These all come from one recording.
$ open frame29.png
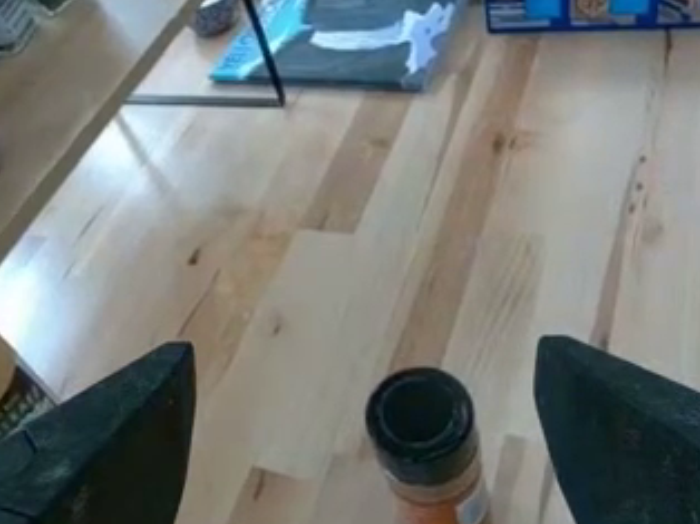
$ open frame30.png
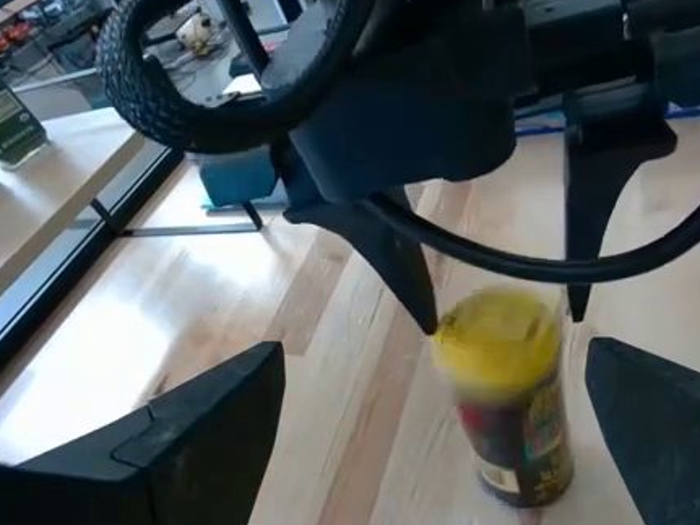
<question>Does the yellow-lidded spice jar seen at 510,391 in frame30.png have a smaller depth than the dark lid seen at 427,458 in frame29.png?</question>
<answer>Yes</answer>
